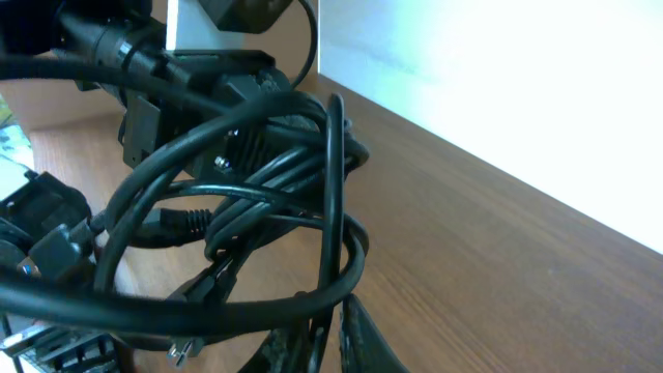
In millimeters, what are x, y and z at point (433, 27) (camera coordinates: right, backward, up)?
(236, -753, 357)

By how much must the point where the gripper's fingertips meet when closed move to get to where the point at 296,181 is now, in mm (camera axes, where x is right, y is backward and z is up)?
(-13, -40, 37)

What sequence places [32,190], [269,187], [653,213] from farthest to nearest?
1. [653,213]
2. [32,190]
3. [269,187]

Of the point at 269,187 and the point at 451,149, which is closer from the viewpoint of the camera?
the point at 269,187

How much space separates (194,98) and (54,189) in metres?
0.302

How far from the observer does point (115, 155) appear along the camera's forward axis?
700 millimetres

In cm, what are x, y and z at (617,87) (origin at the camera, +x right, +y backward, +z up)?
(45.9, -52.8, 15.6)

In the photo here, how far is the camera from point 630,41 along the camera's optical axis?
0.500 m

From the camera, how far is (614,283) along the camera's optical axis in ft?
1.630

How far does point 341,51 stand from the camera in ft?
3.373

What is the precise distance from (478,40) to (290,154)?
69.2 centimetres

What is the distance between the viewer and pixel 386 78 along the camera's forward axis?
91.4cm

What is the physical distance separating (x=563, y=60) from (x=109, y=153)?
2.922 feet

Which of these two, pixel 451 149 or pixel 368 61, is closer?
pixel 451 149

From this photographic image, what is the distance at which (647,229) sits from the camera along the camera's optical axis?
554 millimetres

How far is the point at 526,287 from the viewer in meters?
0.484

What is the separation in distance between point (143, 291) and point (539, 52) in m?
0.751

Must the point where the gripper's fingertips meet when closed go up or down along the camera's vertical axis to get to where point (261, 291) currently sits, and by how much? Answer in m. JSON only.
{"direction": "down", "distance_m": 0.109}

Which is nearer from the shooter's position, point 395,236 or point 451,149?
point 395,236

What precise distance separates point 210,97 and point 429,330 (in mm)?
389

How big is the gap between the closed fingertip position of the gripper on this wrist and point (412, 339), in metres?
0.370

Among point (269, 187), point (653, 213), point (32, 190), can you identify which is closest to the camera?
point (269, 187)

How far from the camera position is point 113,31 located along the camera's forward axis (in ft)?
0.623

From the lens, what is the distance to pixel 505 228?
580mm

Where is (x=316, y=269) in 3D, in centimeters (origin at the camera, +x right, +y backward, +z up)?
(-1.8, -49.2, -12.2)

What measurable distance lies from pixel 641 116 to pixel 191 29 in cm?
65.4

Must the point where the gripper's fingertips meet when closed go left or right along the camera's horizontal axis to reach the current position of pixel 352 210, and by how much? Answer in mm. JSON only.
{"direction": "right", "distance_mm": 43}
